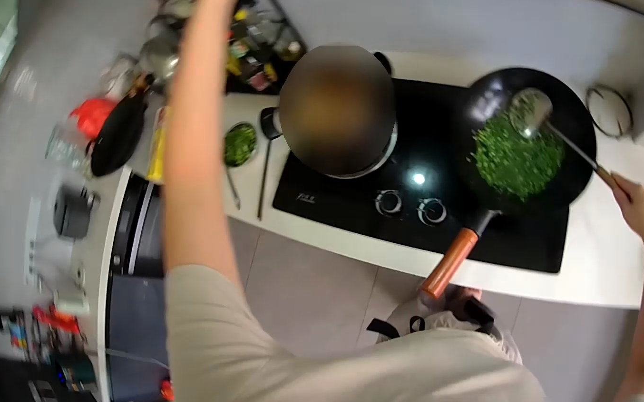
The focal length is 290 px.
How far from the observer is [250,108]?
945 millimetres

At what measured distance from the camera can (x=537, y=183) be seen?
0.477 metres

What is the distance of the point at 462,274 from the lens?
57.5cm

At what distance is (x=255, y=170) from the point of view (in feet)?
2.793

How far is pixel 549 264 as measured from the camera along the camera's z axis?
489mm

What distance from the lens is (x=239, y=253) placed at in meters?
1.612

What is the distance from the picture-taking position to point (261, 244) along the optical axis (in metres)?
1.710

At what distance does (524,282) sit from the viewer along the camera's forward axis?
51.2cm

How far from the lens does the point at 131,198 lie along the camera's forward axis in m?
1.291

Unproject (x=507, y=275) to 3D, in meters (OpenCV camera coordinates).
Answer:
(0.397, 0.176, 0.533)

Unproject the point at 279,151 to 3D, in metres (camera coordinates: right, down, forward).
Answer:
(-0.122, -0.139, 0.821)

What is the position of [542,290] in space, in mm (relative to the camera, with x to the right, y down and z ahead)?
(467, 216, 485)
